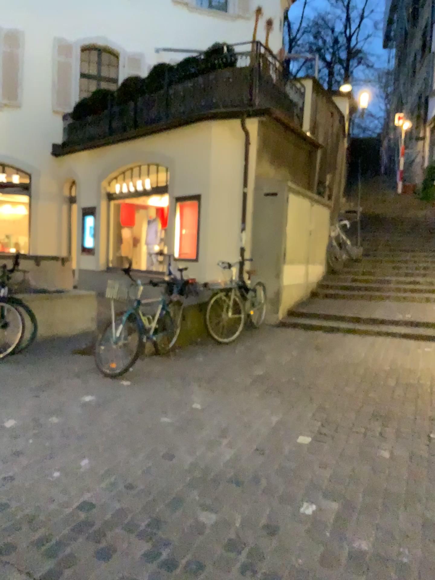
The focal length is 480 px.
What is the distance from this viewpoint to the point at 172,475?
282cm

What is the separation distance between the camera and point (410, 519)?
8.03 ft

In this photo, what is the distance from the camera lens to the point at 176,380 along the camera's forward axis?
454 centimetres

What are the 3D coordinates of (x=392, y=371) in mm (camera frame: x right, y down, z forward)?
(1744, 875, 4820)

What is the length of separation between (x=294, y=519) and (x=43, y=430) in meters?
1.87

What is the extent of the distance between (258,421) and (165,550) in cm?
157

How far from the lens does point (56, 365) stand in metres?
4.91

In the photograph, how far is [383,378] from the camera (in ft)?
15.2

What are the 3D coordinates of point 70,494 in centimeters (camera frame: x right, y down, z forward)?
(-78, 112, 259)

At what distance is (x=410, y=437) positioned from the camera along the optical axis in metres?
3.41

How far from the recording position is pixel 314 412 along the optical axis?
151 inches

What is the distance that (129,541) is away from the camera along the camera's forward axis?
7.32ft

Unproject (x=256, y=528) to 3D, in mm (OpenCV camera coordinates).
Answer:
(191, 1184, 2350)

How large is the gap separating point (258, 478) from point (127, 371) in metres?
2.20

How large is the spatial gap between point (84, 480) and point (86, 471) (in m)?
0.11

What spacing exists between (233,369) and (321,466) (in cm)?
198

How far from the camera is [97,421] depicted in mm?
3568
